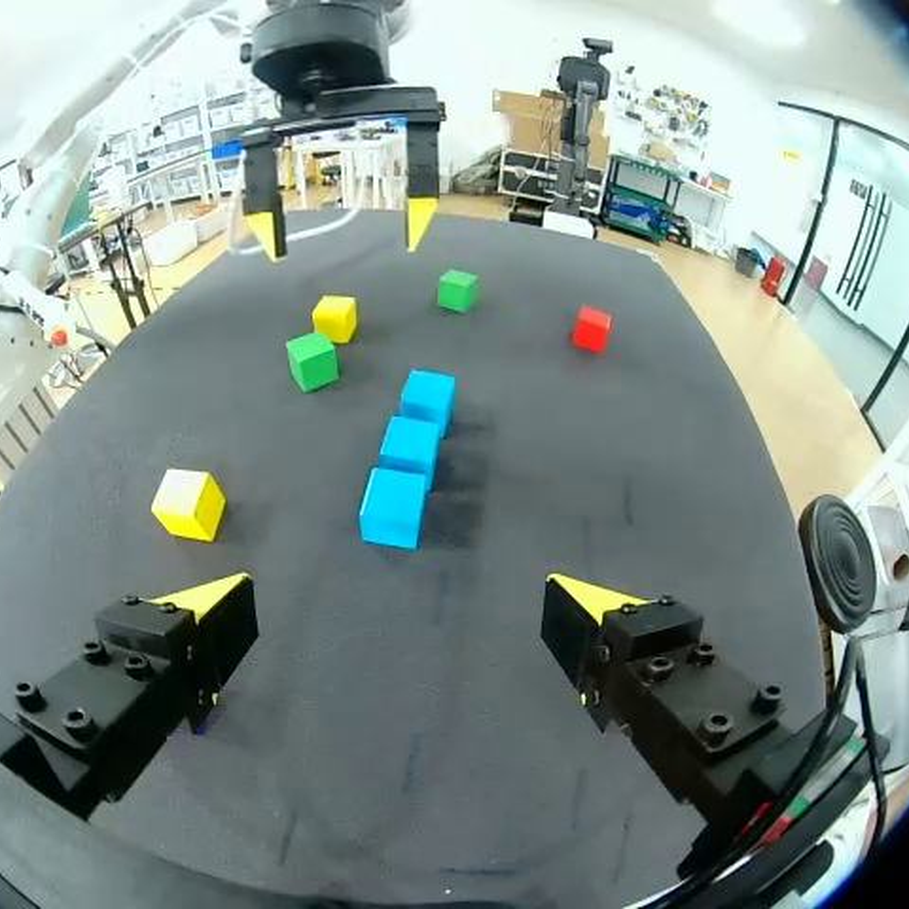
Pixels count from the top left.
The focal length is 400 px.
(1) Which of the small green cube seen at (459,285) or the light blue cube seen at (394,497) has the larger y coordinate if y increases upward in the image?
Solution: the small green cube
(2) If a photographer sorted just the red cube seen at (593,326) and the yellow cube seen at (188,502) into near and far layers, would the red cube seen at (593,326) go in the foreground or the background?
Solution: the background
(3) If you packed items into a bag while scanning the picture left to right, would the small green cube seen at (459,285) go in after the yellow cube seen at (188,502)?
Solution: yes
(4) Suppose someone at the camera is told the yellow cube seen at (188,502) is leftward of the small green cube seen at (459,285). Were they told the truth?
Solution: yes
